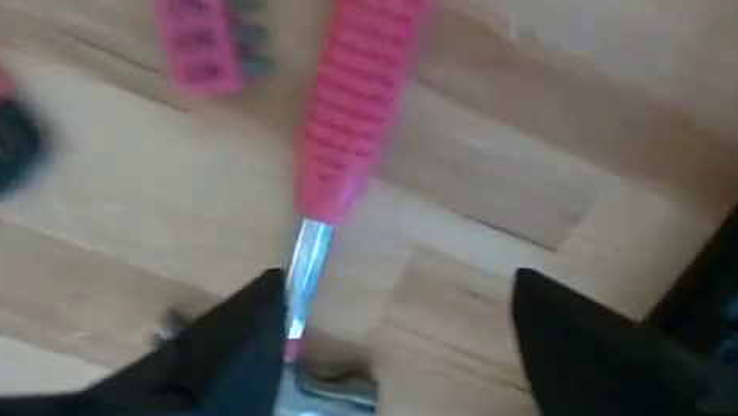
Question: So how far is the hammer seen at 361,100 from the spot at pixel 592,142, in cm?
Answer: 6 cm

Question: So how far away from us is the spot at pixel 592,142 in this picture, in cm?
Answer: 14 cm

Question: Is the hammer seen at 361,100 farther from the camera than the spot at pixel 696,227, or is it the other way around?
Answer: The spot at pixel 696,227

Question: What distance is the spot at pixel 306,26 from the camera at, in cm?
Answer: 12 cm

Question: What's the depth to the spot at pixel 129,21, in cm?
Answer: 12 cm

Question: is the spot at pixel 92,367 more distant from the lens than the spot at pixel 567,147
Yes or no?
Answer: Yes

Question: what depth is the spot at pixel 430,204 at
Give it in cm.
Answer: 14 cm

